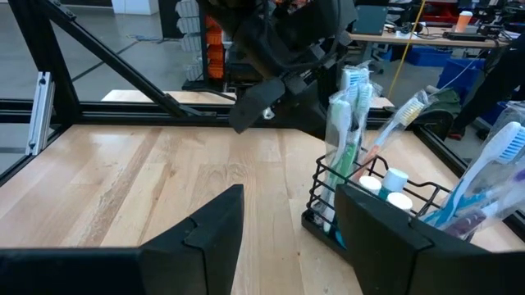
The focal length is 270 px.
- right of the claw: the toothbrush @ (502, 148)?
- Yes.
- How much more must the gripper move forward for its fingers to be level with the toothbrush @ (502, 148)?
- 76mm more.
